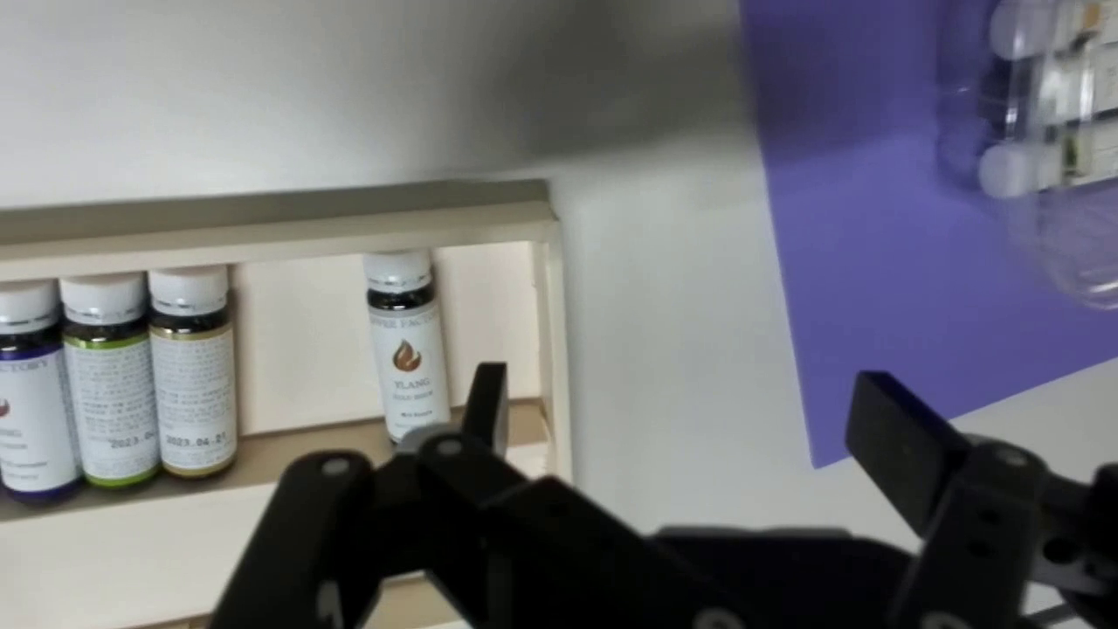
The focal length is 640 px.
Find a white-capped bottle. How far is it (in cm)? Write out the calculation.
Pixel: (409, 355)
Endpoints: (373, 349), (442, 341)
Apparent size = √((442 - 373)² + (349 - 341)²) = 69 px
Physical size ≈ 2.5 cm
Depth = focal length · physical size / apparent size = 640 · 2.5 / 69 = 23.2 cm
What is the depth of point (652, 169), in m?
0.240
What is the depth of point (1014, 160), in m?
0.246
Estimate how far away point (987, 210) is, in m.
0.278
